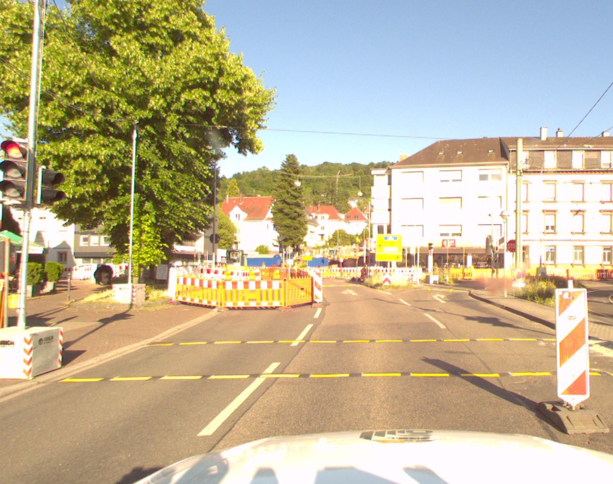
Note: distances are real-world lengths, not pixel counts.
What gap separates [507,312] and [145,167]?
46.0ft

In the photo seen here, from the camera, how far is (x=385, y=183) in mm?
50594

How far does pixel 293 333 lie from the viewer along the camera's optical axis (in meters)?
10.0

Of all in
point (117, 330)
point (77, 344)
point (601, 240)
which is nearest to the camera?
point (77, 344)

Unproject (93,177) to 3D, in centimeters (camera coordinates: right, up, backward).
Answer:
(-666, 203, -1610)

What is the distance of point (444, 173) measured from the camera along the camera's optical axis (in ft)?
156

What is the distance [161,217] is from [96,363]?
10909mm

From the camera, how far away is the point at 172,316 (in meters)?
14.3

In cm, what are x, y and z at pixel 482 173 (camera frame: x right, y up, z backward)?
(1904, 732, -4582)

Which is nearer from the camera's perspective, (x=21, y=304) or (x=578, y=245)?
(x=21, y=304)

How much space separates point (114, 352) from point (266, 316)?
18.1 feet

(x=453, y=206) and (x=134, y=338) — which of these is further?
(x=453, y=206)

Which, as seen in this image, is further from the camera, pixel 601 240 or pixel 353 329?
pixel 601 240

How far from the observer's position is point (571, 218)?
140 ft

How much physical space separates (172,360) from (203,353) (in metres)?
0.62

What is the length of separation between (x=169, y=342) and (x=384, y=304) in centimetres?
869

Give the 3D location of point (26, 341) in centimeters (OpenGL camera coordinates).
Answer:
(-374, -137, -695)

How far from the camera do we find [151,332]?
11.2 meters

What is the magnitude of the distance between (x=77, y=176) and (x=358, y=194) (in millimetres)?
30175

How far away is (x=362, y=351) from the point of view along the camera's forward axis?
774 cm

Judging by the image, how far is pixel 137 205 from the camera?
17.5m

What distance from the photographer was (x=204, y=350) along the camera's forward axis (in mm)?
8597

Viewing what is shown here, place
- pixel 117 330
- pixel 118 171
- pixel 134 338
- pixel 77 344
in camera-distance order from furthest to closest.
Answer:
pixel 118 171, pixel 117 330, pixel 134 338, pixel 77 344
